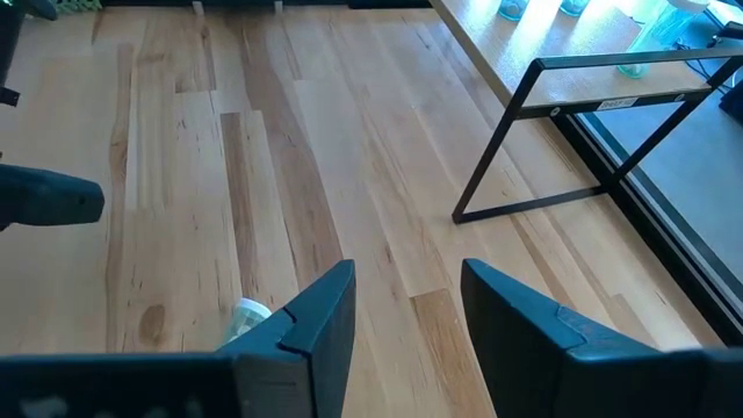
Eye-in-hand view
the light blue bottle at (662, 33) distance (gripper tips) (mm):
298
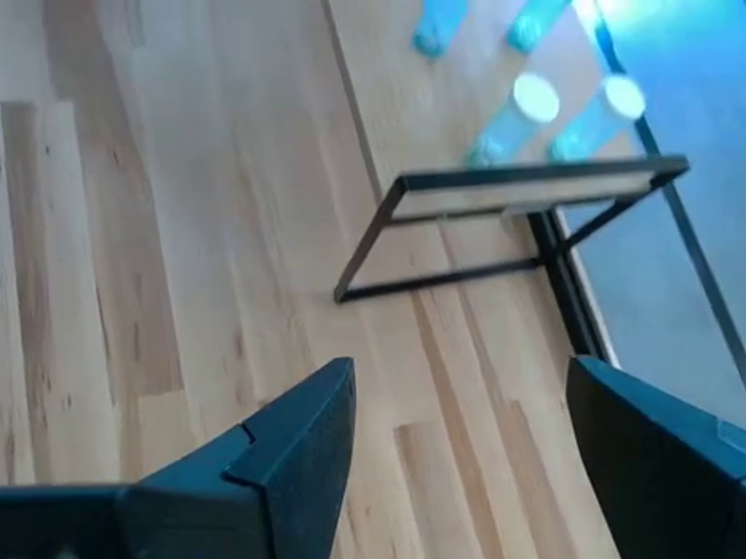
the white cap at (535, 98) distance (gripper tips) (mm):
192
